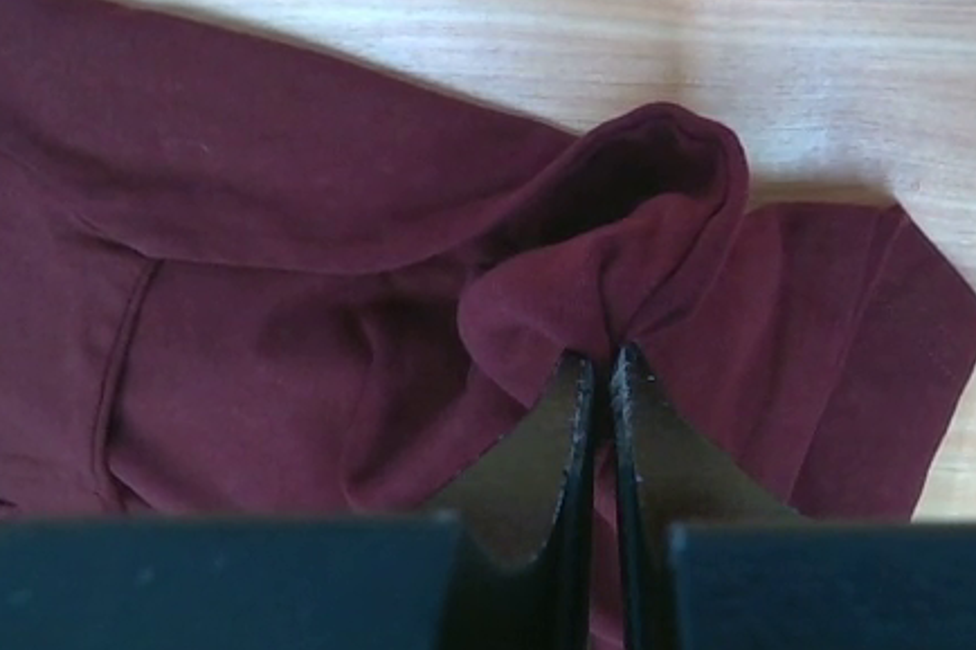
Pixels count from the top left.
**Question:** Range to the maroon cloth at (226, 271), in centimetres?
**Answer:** approx. 24.8cm

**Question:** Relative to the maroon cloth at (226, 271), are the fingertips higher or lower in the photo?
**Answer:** lower

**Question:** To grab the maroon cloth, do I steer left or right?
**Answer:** left

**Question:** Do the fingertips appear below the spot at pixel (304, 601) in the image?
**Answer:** no

